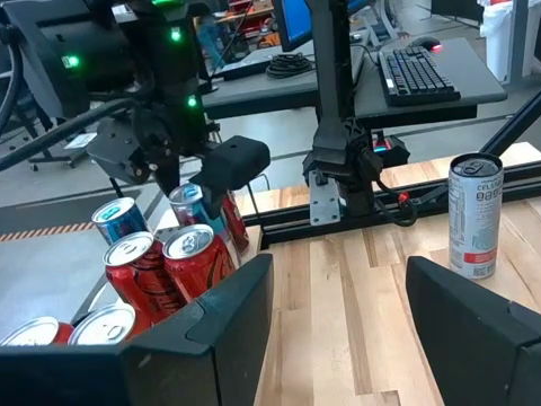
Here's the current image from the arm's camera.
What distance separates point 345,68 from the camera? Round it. ~48 centimeters
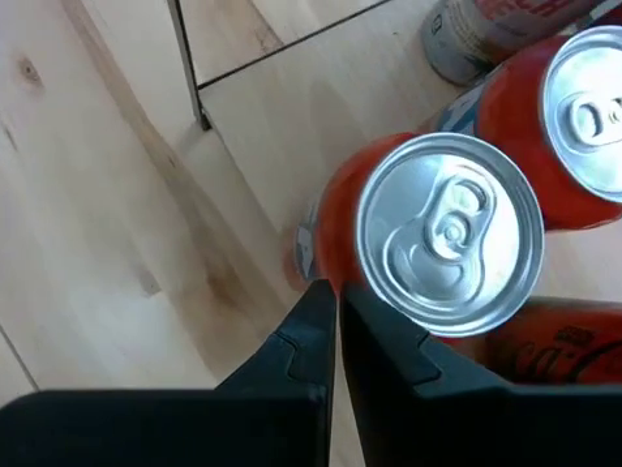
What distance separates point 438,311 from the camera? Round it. ~11 centimeters
